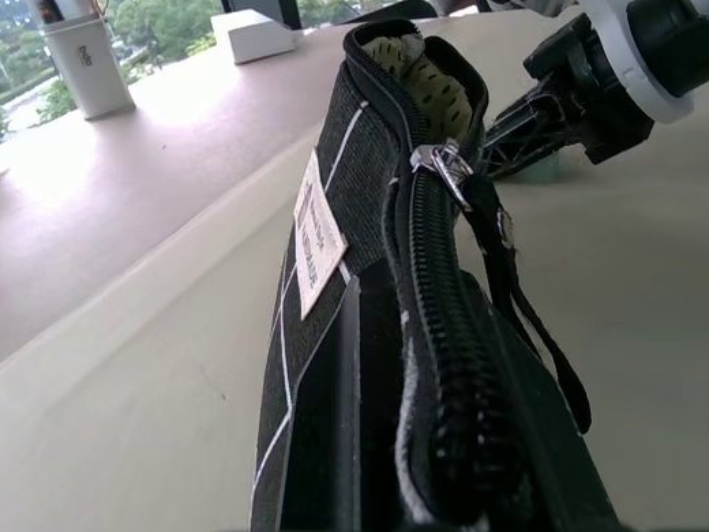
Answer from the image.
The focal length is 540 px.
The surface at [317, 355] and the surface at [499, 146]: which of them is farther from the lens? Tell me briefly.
The surface at [499, 146] is the farther one.
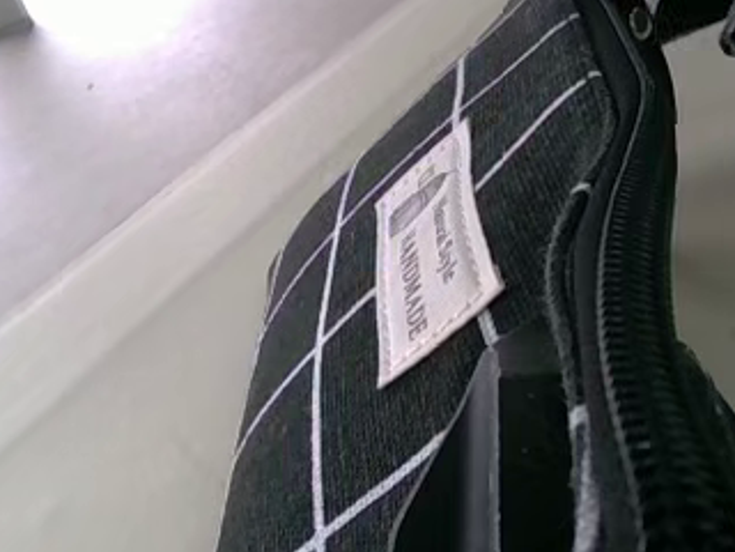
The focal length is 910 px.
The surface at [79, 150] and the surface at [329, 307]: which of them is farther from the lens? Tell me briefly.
The surface at [79, 150] is the farther one.
